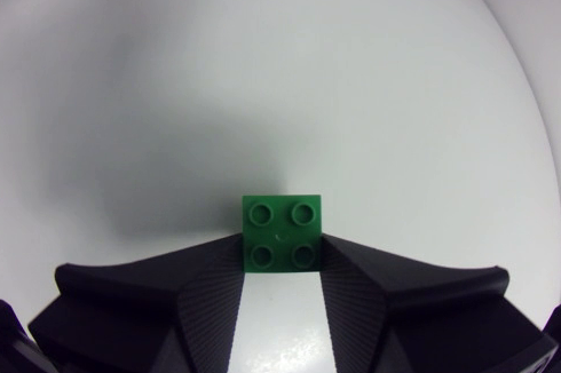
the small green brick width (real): 0.031 m
